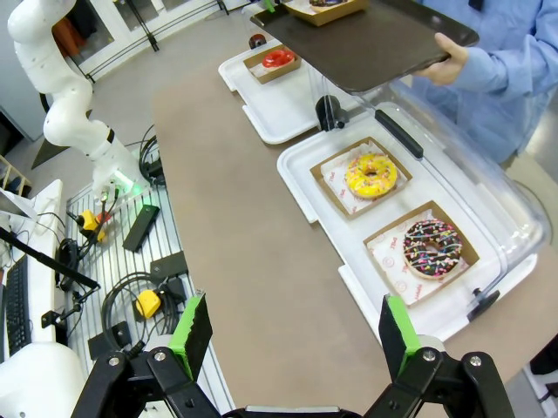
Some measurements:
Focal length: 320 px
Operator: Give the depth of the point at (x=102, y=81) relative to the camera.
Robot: 346.8 cm from the camera.
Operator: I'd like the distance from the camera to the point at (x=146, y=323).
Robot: 69.9 cm from the camera.
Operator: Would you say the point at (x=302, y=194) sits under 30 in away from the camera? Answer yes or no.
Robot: Yes
